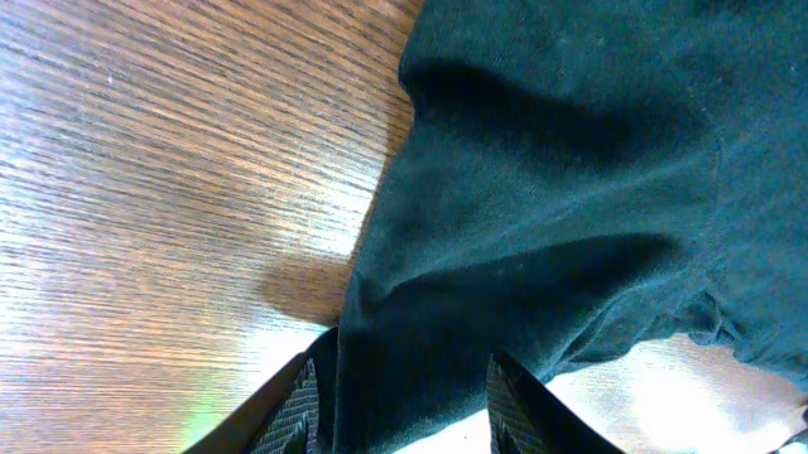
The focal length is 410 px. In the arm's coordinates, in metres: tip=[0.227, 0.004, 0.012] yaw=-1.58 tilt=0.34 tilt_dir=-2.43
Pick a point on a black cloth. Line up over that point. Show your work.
Black cloth: at (570, 189)
Spot straight below the gripper: (383, 296)
Gap right in the picture ≈ 0.045 m
Gap up in the picture ≈ 0.032 m
Picture right, in the arm's axes = (cos(yaw), sin(yaw)) = (cos(-1.58), sin(-1.58)) = (-0.009, -1.000)
Picture up, in the arm's axes = (-sin(yaw), cos(yaw)) = (1.000, -0.009)
Move = gap right · picture right + gap up · picture up = 0.045 · (-0.009, -1.000) + 0.032 · (1.000, -0.009) = (0.032, -0.045) m
New position = tip + move = (0.227, 0.004) + (0.032, -0.045) = (0.259, -0.041) m
Distance to move = √(0.032² + (-0.045)²) = 0.055 m
Lined up already (within 0.02 m)? 0.055 ≥ 0.02, so no
